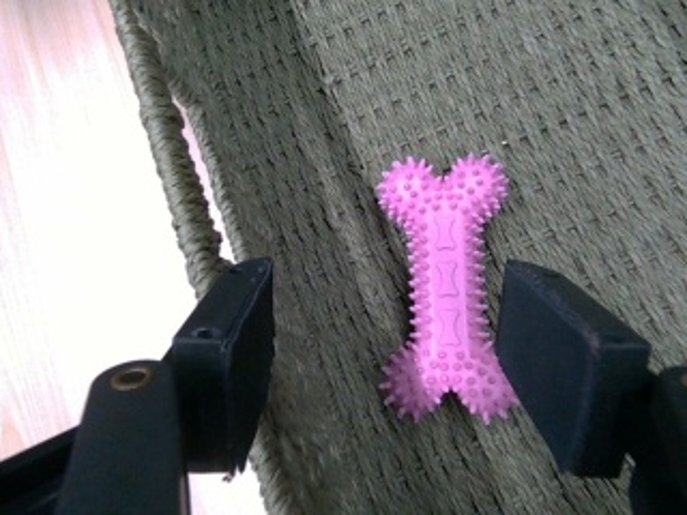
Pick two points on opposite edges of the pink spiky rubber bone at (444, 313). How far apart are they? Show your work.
Real size ≈ 9.5 cm
Endpoints: (438, 176), (448, 390)
Apparent size = √((448 − 438)² + (390 − 176)²) = 214 px
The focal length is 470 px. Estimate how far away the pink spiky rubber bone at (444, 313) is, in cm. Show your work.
Distance = focal length × real size ÷ apparent size = 470 × 9.5 ÷ 214 = 20.9 cm
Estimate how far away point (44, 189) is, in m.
0.280
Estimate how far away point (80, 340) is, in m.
0.257
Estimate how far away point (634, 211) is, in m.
0.222
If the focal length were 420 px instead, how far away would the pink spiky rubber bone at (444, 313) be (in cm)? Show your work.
Distance = focal length × real size ÷ apparent size = 420 × 9.5 ÷ 214 = 18.6 cm
